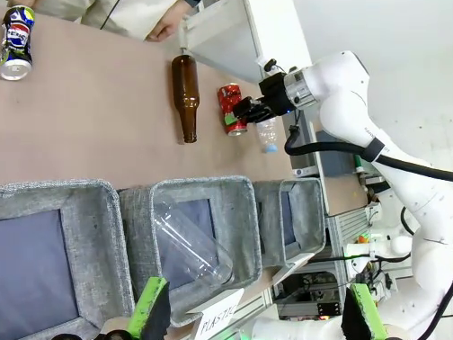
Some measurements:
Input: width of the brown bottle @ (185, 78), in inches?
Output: I'd estimate 2.0 in.
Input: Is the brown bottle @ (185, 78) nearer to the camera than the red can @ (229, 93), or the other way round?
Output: The brown bottle is nearer the lens.
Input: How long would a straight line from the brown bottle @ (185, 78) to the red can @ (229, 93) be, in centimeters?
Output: Straight line: 17.6 cm.
